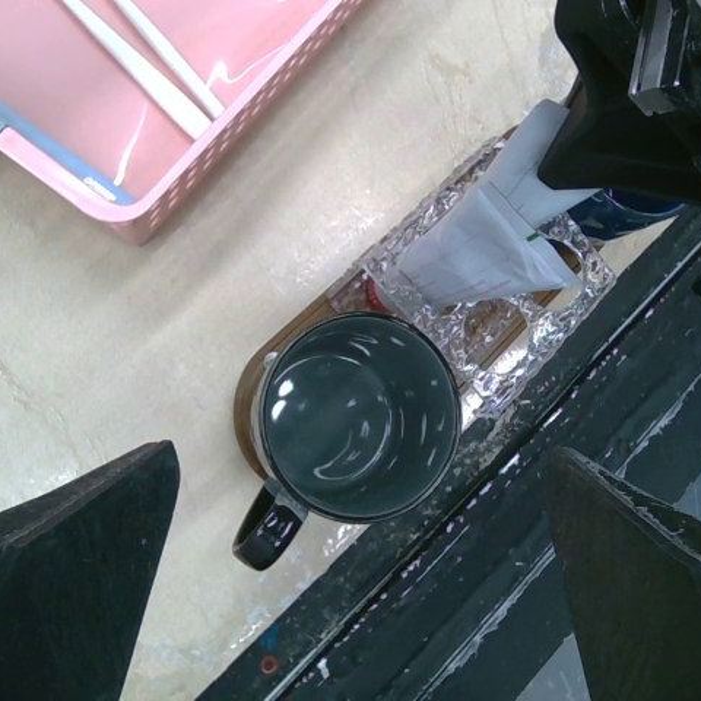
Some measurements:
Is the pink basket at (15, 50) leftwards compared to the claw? Yes
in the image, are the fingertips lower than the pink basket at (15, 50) Yes.
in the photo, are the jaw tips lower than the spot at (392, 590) No.
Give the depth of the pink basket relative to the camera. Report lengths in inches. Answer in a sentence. The pink basket lies at roughly 13.5 inches from the camera.
